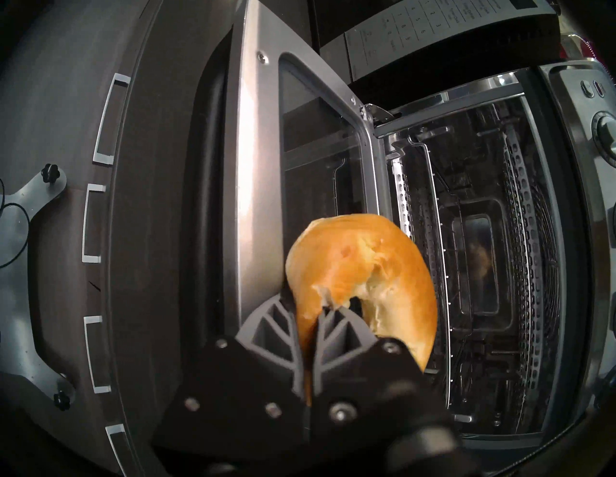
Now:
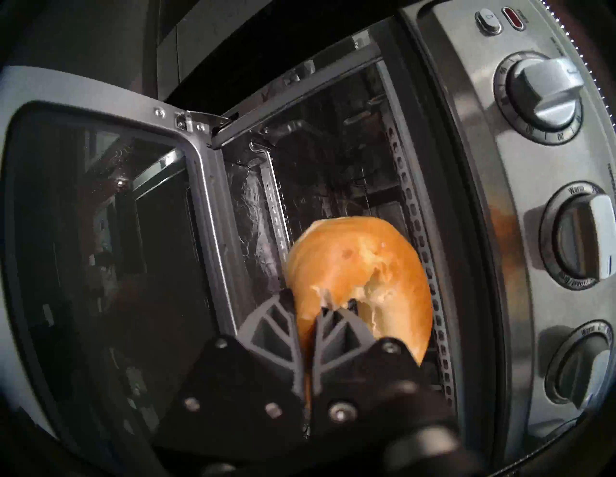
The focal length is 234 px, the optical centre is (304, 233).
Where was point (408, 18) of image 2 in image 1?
[543, 73]
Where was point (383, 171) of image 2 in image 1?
[479, 185]
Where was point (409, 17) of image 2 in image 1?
[544, 73]
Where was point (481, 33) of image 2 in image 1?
[584, 95]
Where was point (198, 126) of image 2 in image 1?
[369, 117]
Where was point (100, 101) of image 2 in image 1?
[327, 77]
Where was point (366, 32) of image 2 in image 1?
[513, 74]
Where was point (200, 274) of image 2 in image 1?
hidden
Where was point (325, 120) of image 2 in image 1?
[466, 129]
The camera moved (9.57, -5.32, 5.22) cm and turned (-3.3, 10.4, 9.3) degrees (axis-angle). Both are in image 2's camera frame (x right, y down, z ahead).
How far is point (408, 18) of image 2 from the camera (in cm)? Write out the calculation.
Same point in image 1: (543, 73)
Lens distortion: too large to triangulate
Depth ≈ 11.3 cm
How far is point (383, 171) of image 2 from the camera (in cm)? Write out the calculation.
Same point in image 1: (479, 185)
Lens distortion: too large to triangulate
Depth ≈ 40.4 cm
